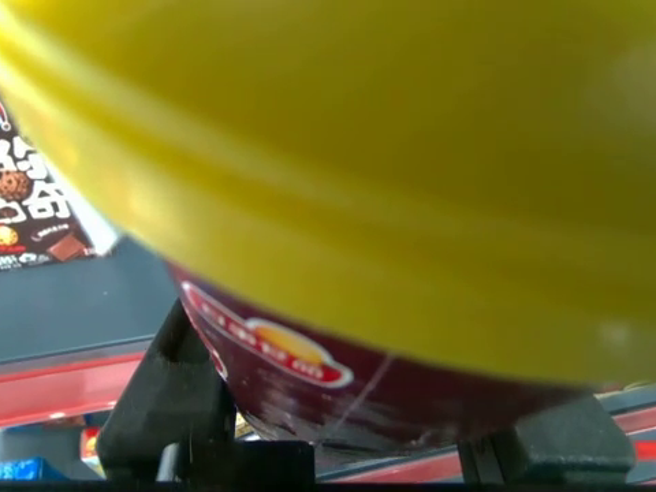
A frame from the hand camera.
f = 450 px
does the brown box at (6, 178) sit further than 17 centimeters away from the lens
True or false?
true

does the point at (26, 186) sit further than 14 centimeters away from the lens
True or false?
true

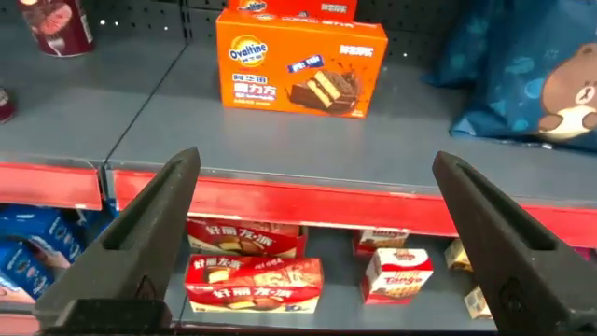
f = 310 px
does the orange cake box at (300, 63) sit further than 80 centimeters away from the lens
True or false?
false

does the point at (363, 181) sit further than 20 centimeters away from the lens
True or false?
true

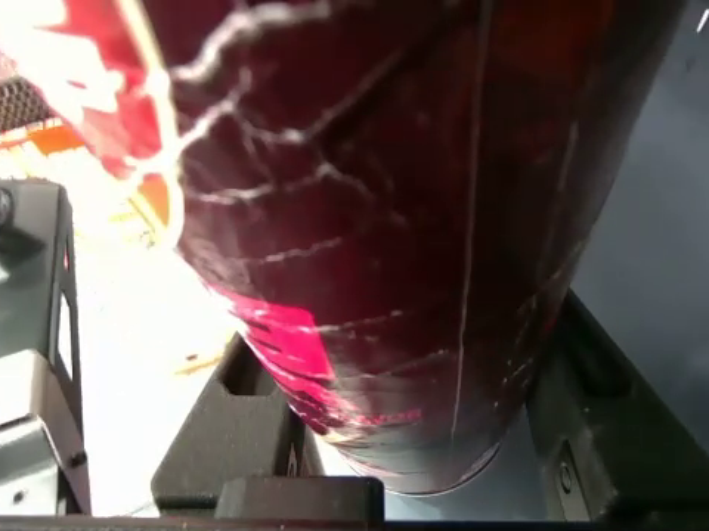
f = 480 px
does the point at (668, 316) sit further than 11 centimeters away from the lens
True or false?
true

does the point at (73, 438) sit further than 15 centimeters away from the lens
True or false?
true

